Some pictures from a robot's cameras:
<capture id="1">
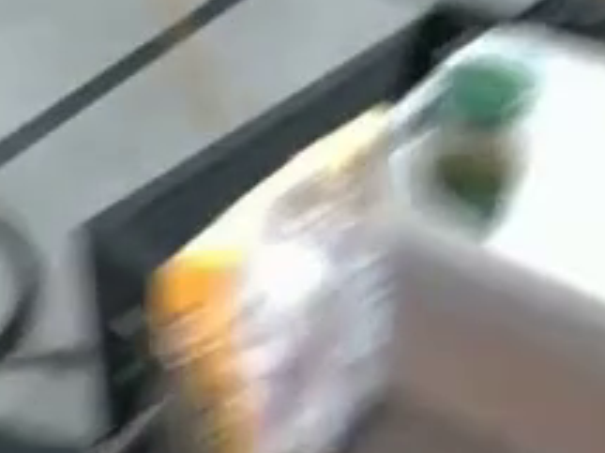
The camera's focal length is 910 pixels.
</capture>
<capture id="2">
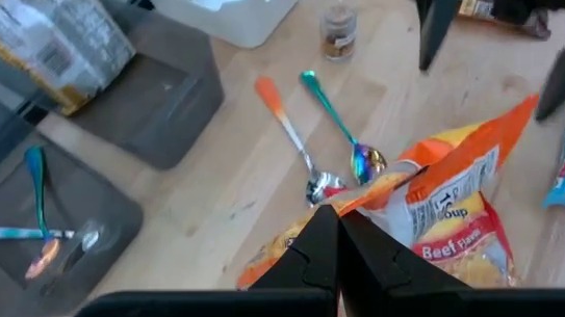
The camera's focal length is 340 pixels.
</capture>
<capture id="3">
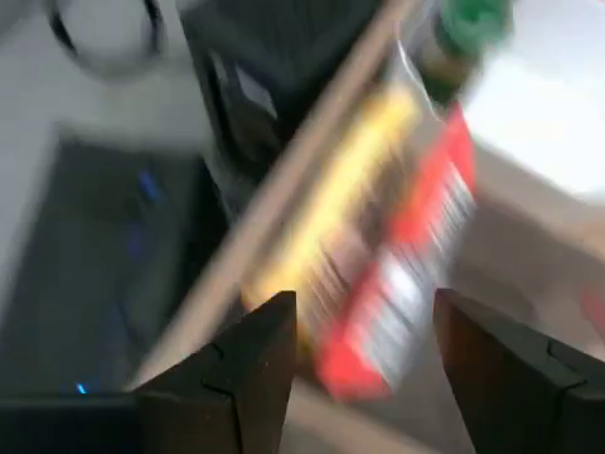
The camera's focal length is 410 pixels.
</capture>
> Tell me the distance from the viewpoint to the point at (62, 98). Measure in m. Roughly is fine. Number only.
1.2
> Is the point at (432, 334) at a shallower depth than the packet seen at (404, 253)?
No
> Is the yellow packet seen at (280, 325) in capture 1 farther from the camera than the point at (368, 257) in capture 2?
Yes
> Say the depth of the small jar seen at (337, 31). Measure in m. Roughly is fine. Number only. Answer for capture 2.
0.4
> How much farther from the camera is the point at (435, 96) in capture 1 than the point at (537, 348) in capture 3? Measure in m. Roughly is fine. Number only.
0.4
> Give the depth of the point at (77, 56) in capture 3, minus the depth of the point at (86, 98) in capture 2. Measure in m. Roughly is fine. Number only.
0.8
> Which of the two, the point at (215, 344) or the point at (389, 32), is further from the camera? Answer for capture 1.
point at (389, 32)
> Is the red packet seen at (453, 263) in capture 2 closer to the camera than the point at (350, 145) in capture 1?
Yes
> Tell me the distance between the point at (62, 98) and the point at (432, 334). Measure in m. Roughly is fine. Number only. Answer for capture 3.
1.3
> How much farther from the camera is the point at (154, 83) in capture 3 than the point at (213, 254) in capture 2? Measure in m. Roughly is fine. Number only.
0.9
